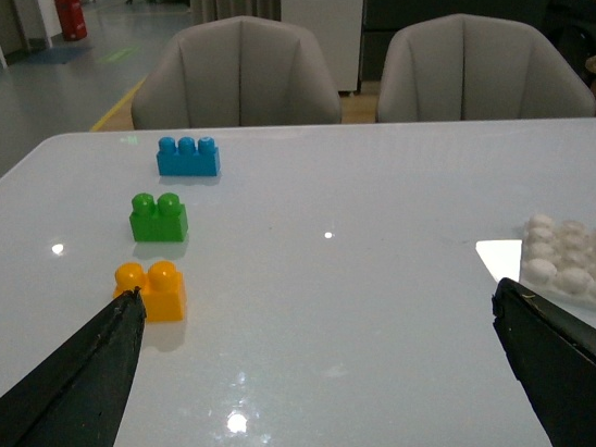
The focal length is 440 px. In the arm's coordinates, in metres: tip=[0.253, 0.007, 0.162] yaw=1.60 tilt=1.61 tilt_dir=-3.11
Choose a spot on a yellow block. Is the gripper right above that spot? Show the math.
Yellow block: at (150, 292)
Where the gripper would land: below the image
Offset right in the image: about -0.116 m
Offset up in the image: about 0.241 m
Image right, in the arm's axes = (cos(yaw), sin(yaw)) = (cos(1.60), sin(1.60)) = (-0.029, 1.000)
Image up, in the arm's axes = (-sin(yaw), cos(yaw)) = (-1.000, -0.029)
Move = offset right * image right + offset up * image up = -0.116 * (-0.029, 1.000) + 0.241 * (-1.000, -0.029) = (-0.238, -0.123) m
New position = tip + move = (0.253, 0.007) + (-0.238, -0.123) = (0.015, -0.116) m
Distance to move = sqrt((-0.238)^2 + (-0.123)^2) = 0.268 m
Lined up (within 0.02 m)? 0.268 >= 0.02, so no
